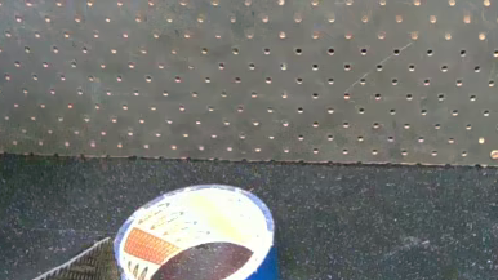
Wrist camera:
> Project the fingertip-to-tape roll at (200, 262) vector onto the approach axis: how long is it?
13.0 centimeters
> teleop check: sideways distance from claw to the tape roll at (200, 262)?
7.8 centimeters to the left
